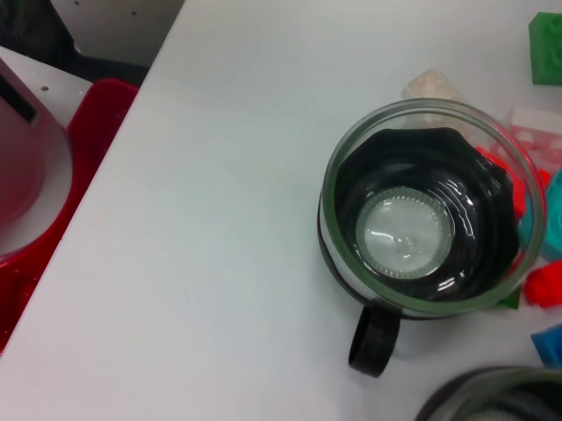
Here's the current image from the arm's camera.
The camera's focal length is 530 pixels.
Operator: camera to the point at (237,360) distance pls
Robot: 21.1 centimeters.
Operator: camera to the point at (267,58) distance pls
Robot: 24.7 centimeters.
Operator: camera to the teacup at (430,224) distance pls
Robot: 21.7 centimeters.
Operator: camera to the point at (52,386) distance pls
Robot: 20.9 centimeters.
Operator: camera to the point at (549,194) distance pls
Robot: 22.0 centimeters.
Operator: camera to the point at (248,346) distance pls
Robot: 21.3 centimeters.
